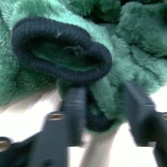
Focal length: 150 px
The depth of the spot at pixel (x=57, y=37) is 77 millimeters.
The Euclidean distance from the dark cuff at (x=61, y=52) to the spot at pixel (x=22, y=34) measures 22 millimeters.
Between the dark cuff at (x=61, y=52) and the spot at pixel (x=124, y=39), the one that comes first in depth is the dark cuff at (x=61, y=52).
